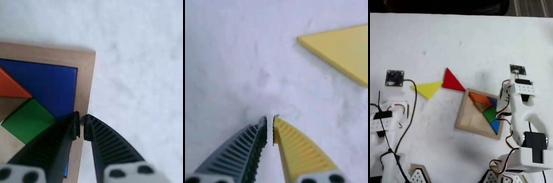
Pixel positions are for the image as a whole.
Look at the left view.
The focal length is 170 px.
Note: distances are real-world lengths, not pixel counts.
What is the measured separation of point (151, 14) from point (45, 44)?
70 millimetres

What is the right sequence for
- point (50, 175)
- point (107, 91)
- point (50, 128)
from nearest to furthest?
point (50, 175)
point (50, 128)
point (107, 91)

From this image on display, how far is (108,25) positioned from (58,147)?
80 millimetres

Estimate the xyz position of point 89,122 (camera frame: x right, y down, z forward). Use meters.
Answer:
(-0.001, 0.021, 0.116)

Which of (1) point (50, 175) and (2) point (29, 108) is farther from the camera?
(2) point (29, 108)

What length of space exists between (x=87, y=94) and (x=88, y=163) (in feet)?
0.266

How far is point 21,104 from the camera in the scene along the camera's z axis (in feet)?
0.415

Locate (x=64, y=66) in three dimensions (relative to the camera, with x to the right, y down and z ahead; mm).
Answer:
(-19, -17, 118)

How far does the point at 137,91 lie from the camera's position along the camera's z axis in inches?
5.22

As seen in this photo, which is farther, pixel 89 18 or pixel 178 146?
pixel 178 146

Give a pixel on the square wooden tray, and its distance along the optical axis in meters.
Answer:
[86,80], 0.123 meters

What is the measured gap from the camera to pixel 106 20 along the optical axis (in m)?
0.109

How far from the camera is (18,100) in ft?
0.408

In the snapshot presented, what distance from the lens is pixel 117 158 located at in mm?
85

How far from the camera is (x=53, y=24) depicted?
11.1cm

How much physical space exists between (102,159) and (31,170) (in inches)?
1.29

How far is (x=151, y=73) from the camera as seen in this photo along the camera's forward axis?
12.5 centimetres

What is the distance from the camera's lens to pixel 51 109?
13.0cm
